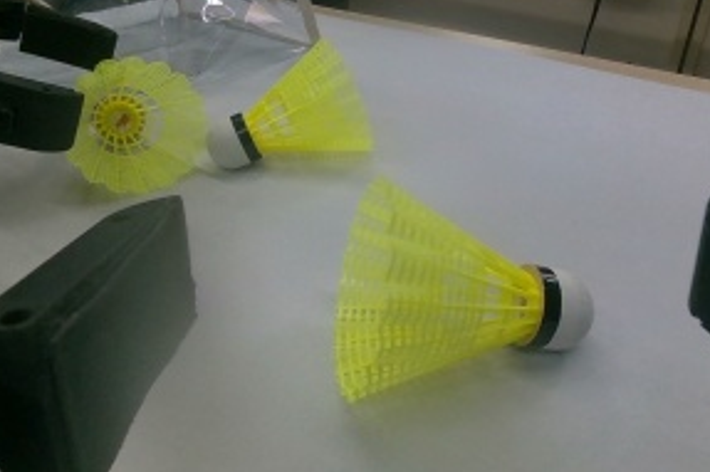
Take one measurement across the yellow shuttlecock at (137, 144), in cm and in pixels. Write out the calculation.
True span ~ 6.0 cm
Edge pixels: (133, 190), (146, 65)
Span in pixels = sqrt((146 - 133)**2 + (190 - 65)**2) = 126 px
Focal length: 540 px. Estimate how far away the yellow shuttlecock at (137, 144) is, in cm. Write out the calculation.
Distance from the camera = focal length * true span / span in pixels = 540 * 6.0 / 126 = 25.7 cm
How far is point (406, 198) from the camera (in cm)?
15.0
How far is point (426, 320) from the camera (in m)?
0.140
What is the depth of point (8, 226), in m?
0.235
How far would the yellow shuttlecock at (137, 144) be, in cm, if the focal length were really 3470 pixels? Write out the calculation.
Distance from the camera = focal length * true span / span in pixels = 3470 * 6.0 / 126 = 165.2 cm
